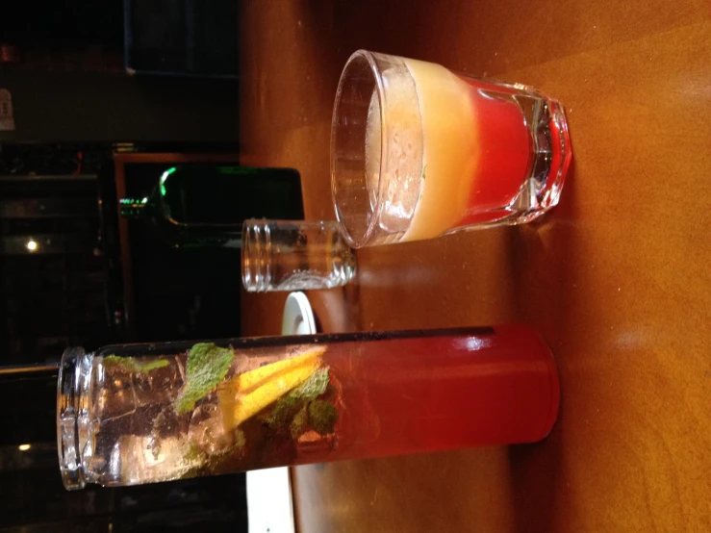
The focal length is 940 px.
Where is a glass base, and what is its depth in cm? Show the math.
Position in the image: (541, 164)
Endpoints: (512, 224), (556, 101)
Apparent span = √((556 - 512)² + (224 - 101)²) = 131 px
Real span ≈ 5.7 cm
Distance = focal length × real span / apparent span = 940 × 5.7 / 131 = 40.9 cm
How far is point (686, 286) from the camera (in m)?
0.349
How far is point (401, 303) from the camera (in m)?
0.568
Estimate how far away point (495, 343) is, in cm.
41.5
